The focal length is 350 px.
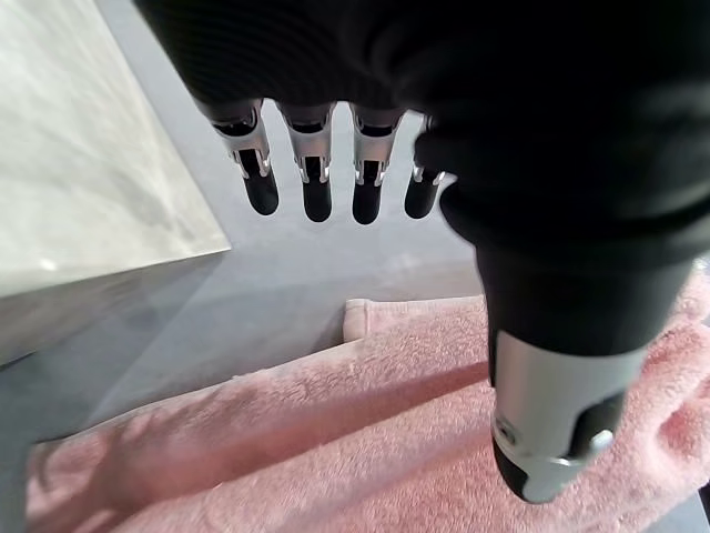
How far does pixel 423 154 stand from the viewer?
72 millimetres

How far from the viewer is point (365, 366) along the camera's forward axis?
23.6 cm

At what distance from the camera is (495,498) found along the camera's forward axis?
0.678 ft

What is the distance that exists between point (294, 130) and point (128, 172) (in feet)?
0.267

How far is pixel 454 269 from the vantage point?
0.966 feet

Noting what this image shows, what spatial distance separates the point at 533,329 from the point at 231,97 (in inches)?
3.44

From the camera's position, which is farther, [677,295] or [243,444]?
[243,444]

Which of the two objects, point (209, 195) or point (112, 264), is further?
point (209, 195)

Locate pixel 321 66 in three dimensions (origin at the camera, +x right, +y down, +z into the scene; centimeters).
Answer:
(-0.8, -4.4, 7.0)

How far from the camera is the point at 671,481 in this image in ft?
0.667

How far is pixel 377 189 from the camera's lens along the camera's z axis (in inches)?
6.67

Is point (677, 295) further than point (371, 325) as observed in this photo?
No

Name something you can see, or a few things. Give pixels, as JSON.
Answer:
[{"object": "pink cloth", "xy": [366, 444]}]

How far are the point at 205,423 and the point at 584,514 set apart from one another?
254 millimetres

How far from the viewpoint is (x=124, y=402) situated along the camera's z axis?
1.011 ft

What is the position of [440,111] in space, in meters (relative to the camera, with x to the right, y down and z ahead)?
(0.013, -0.029, 0.058)

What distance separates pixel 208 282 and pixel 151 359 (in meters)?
0.086

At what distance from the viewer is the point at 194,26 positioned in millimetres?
63
